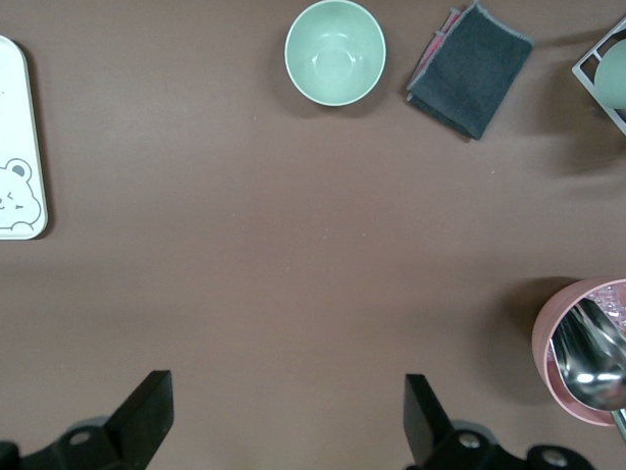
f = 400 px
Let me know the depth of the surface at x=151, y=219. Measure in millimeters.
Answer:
554 millimeters.
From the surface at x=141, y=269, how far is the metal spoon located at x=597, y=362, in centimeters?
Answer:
63.1 centimeters.
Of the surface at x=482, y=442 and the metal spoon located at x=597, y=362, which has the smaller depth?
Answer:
The surface at x=482, y=442.
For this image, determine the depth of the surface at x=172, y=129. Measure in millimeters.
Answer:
534 millimeters.
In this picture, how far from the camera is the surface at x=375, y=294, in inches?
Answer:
22.3 inches.
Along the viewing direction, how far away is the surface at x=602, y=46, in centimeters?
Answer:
50.5 centimeters.
